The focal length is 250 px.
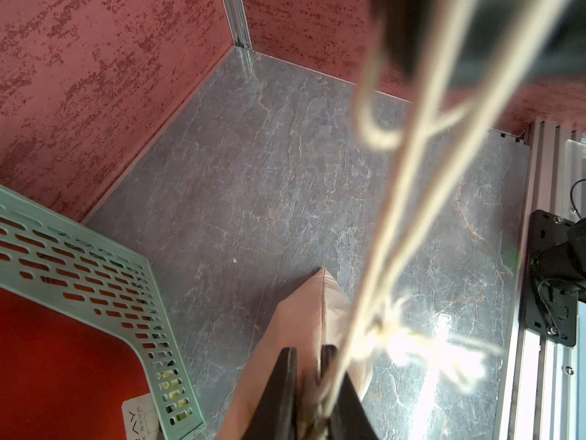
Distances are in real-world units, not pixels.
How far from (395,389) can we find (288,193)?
33.5 cm

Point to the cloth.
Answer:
(303, 316)

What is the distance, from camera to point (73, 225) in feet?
0.992

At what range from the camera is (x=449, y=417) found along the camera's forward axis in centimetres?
31.9

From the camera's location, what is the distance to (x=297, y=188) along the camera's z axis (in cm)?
47.1

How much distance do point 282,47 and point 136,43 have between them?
0.344 m

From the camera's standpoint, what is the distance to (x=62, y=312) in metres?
0.231

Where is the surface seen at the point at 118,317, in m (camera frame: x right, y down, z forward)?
(-0.196, 0.103, 0.294)

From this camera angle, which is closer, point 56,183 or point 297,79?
point 56,183

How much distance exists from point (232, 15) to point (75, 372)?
722 mm

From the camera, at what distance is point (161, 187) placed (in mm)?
490

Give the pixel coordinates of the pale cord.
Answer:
[402, 180]

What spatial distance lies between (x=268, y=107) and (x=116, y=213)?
35.9cm

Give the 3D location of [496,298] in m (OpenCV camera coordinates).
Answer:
(0.323, 0.116, 0.371)

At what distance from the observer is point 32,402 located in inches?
7.73

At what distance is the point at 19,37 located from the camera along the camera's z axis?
33.9 centimetres

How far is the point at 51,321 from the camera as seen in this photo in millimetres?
234

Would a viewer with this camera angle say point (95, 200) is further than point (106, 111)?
Yes

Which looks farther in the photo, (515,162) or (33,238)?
(515,162)
